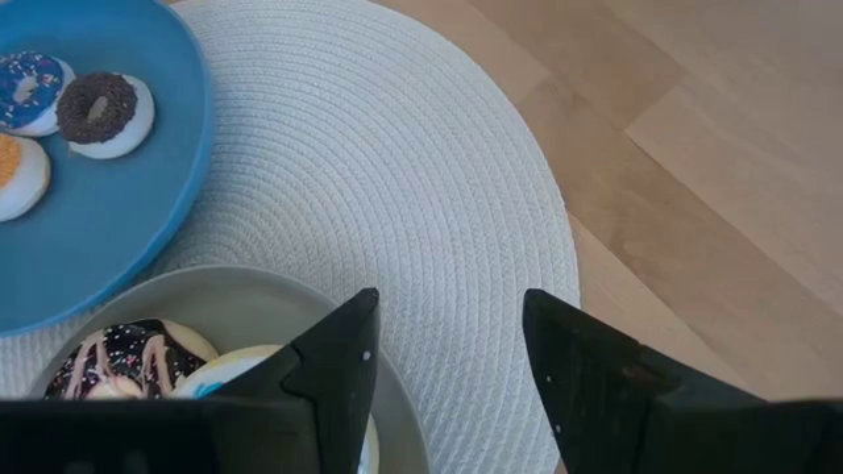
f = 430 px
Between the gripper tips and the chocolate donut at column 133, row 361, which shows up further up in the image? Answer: the gripper tips
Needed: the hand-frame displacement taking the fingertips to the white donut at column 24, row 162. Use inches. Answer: 8.7 inches left, 0.6 inches up and 4.9 inches forward
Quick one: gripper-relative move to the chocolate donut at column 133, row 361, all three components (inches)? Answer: 5.1 inches left, 2.1 inches down and 1.9 inches forward
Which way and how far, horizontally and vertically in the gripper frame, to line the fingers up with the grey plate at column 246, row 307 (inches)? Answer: 3.7 inches left and 1.8 inches down
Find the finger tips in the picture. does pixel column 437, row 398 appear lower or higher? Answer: lower
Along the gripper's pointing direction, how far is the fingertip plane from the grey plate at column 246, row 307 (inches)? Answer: 3.2 inches
